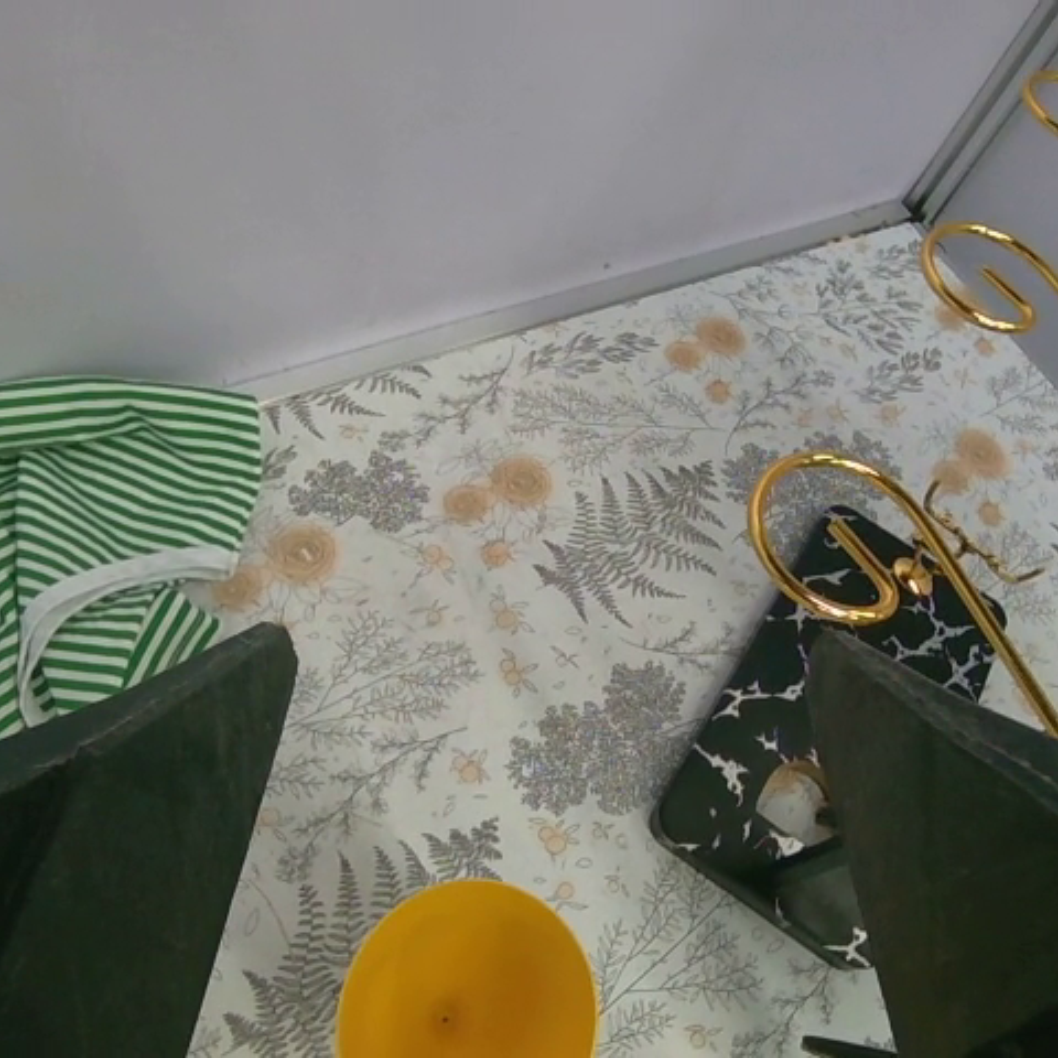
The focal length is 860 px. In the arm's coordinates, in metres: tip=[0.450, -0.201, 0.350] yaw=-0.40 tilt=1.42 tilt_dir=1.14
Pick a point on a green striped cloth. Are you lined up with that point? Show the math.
Green striped cloth: pixel (29, 516)
Going straight down, the gripper lands at: (409, 916)
Error right in the image: about -0.225 m
Error up in the image: about 0.190 m
Image right, in the arm's axes = (cos(yaw), sin(yaw)) = (cos(-0.40), sin(-0.40)) = (0.921, -0.389)
Image up, in the arm's axes = (-sin(yaw), cos(yaw)) = (0.389, 0.921)
Move = error right * image right + error up * image up = -0.225 * (0.921, -0.389) + 0.190 * (0.389, 0.921) = (-0.133, 0.263) m
Goal = tip + move = (0.450, -0.201) + (-0.133, 0.263) = (0.317, 0.062) m
Distance to move = sqrt((-0.133)^2 + 0.263^2) = 0.295 m
Lined up (within 0.02 m)? 0.295 >= 0.02, so no
